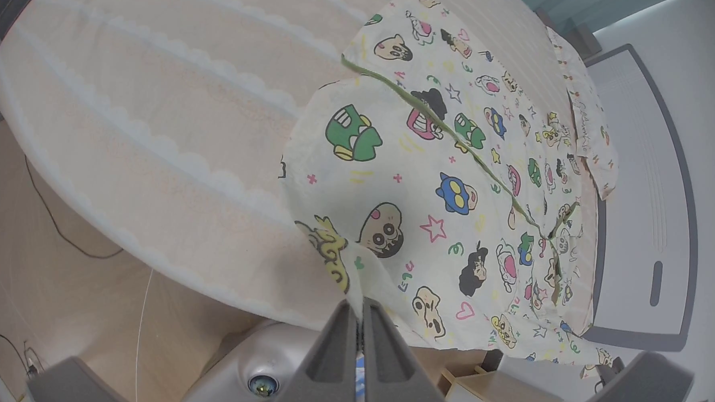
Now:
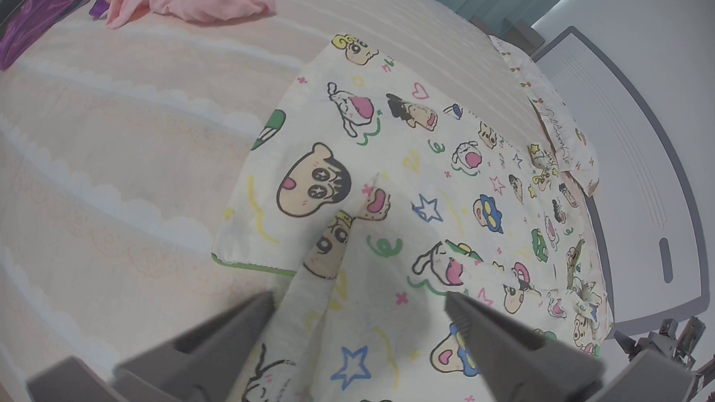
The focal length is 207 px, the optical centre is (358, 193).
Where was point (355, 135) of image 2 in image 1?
[418, 39]
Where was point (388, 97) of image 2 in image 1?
[442, 30]
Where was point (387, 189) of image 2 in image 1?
[430, 71]
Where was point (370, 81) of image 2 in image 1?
[431, 17]
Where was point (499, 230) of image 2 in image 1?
[501, 136]
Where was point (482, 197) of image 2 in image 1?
[492, 110]
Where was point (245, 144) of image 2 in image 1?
[359, 23]
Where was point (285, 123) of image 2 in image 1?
[381, 21]
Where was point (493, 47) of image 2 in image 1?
[547, 37]
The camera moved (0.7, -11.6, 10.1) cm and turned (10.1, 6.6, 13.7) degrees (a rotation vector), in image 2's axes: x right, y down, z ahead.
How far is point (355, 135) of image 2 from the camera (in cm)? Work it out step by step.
Match in image 1: (418, 39)
Lens distortion: too large to triangulate
Estimated depth ≈ 15.1 cm
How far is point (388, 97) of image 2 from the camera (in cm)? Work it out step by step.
Match in image 1: (442, 30)
Lens distortion: too large to triangulate
Estimated depth ≈ 18.5 cm
